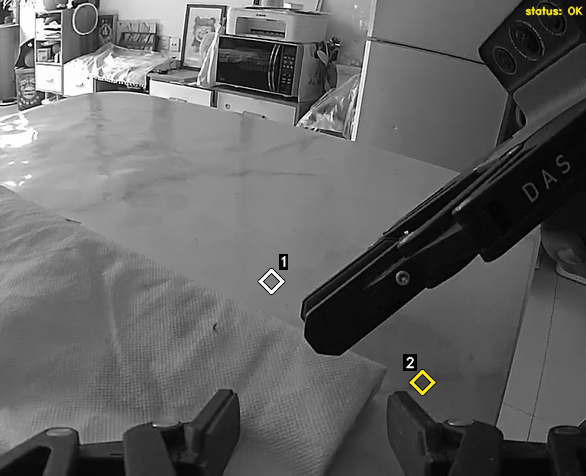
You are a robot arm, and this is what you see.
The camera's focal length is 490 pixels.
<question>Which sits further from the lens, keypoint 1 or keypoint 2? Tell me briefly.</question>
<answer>Probably keypoint 1.</answer>
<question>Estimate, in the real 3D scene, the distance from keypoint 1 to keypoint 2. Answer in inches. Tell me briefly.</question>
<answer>Roughly 3.9 inches in a straight line.</answer>
